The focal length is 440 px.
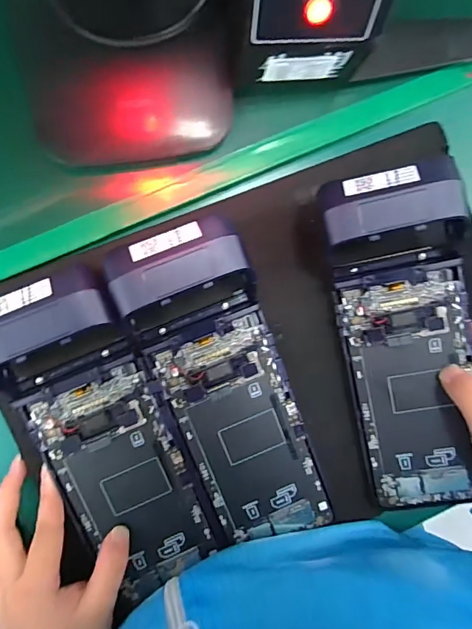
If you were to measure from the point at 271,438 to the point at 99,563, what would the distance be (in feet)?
0.428

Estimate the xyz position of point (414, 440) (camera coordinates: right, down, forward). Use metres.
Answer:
(0.120, 0.085, 0.297)

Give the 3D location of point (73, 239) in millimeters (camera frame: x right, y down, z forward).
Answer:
(-102, -47, 281)

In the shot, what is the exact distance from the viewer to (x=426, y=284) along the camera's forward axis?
0.283 m

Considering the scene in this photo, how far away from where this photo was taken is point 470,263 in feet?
1.068

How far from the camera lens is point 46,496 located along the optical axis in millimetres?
276

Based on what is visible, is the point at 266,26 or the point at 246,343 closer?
the point at 266,26

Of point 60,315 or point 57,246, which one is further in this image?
point 57,246

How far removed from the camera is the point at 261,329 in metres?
0.287

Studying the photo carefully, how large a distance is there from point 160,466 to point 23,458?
0.295 ft

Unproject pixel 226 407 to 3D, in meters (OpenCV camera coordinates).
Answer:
(-0.006, 0.060, 0.287)

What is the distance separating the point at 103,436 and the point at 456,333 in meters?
0.233

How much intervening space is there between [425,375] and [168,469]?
17.9 cm

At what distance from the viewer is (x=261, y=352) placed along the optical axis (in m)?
0.289

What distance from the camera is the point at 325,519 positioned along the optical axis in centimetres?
30.1

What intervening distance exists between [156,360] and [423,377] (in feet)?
0.571

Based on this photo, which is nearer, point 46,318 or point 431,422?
point 46,318

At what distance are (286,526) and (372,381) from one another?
11.4cm

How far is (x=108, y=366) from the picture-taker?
0.270 metres

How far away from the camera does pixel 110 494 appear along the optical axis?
283 mm

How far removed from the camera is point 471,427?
27.0 centimetres
